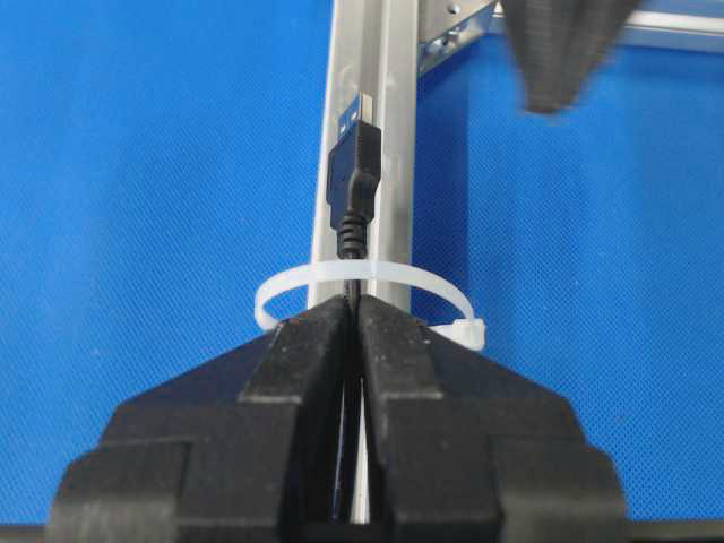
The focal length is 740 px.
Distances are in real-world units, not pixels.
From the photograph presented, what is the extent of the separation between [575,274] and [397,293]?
0.074 m

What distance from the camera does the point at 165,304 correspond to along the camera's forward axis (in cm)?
23.7

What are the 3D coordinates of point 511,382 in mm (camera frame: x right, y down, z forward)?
(21, 14, 102)

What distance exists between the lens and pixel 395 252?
223mm

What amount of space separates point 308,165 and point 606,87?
0.398 feet

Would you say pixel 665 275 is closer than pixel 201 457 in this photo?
No

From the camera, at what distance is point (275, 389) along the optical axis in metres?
0.101

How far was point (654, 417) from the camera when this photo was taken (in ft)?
0.752

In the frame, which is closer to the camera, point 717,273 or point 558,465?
point 558,465

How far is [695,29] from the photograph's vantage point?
27.9cm

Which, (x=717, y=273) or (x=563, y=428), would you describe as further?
(x=717, y=273)

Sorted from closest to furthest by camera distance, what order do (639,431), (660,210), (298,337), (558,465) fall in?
(558,465), (298,337), (639,431), (660,210)

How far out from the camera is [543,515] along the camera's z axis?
77 millimetres

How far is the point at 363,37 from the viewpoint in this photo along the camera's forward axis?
0.261 meters

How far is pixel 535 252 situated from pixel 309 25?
0.425 ft

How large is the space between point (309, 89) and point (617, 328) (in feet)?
0.463

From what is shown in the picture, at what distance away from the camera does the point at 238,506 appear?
79 millimetres

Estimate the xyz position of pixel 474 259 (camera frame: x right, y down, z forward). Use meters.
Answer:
(0.040, -0.008, 0.251)

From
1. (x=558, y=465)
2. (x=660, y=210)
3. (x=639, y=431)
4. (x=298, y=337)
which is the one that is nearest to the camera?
(x=558, y=465)

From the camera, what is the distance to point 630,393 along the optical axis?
232 millimetres

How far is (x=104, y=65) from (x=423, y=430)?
24.1 centimetres

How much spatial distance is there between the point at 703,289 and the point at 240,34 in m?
0.196

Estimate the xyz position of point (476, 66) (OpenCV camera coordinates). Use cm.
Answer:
(4.7, -8.5, 28.8)
